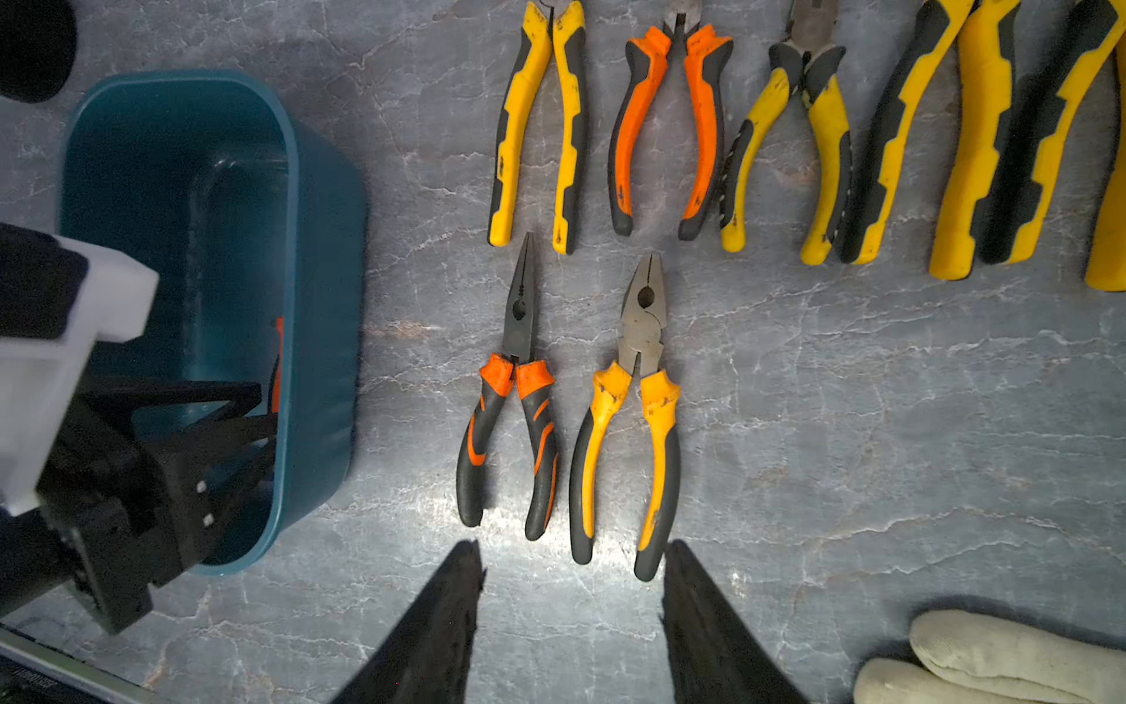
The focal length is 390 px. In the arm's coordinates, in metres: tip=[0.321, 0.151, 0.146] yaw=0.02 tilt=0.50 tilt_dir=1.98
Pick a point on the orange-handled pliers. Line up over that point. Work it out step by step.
Orange-handled pliers: at (709, 50)
Where the gripper would land: (615, 436)
Error right in the image ≈ 0.047 m
Error up in the image ≈ 0.185 m
Image right, in the arm's axes = (cos(yaw), sin(yaw)) = (cos(0.02), sin(0.02)) = (1.000, 0.020)
Image up, in the arm's axes = (-sin(yaw), cos(yaw)) = (-0.020, 1.000)
Move = error right * image right + error up * image up = 0.047 * (1.000, 0.020) + 0.185 * (-0.020, 1.000) = (0.043, 0.186) m
Target = tip + move = (0.321, 0.151) + (0.043, 0.186) = (0.364, 0.337) m
Distance to move = sqrt(0.043^2 + 0.186^2) = 0.191 m
Already lined up (within 0.02 m)? 0.191 >= 0.02, so no
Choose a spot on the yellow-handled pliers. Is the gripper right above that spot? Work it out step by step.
Yellow-handled pliers: at (643, 309)
Where the gripper would land: (615, 436)
Error right in the image ≈ 0.015 m
Error up in the image ≈ 0.068 m
Image right, in the arm's axes = (cos(yaw), sin(yaw)) = (cos(0.02), sin(0.02)) = (1.000, 0.020)
Image up, in the arm's axes = (-sin(yaw), cos(yaw)) = (-0.020, 1.000)
Move = error right * image right + error up * image up = 0.015 * (1.000, 0.020) + 0.068 * (-0.020, 1.000) = (0.014, 0.068) m
Target = tip + move = (0.321, 0.151) + (0.014, 0.068) = (0.335, 0.219) m
Distance to move = sqrt(0.014^2 + 0.068^2) = 0.069 m
Lined up (within 0.02 m)? 0.069 >= 0.02, so no
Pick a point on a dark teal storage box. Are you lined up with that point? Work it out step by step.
Dark teal storage box: at (201, 182)
Where the gripper would land: (615, 436)
Error right in the image ≈ -0.292 m
Error up in the image ≈ 0.154 m
Image right, in the arm's axes = (cos(yaw), sin(yaw)) = (cos(0.02), sin(0.02)) = (1.000, 0.020)
Image up, in the arm's axes = (-sin(yaw), cos(yaw)) = (-0.020, 1.000)
Move = error right * image right + error up * image up = -0.292 * (1.000, 0.020) + 0.154 * (-0.020, 1.000) = (-0.295, 0.148) m
Target = tip + move = (0.321, 0.151) + (-0.295, 0.148) = (0.026, 0.299) m
Distance to move = sqrt((-0.295)^2 + 0.148^2) = 0.330 m
Lined up (within 0.02 m)? 0.330 >= 0.02, so no
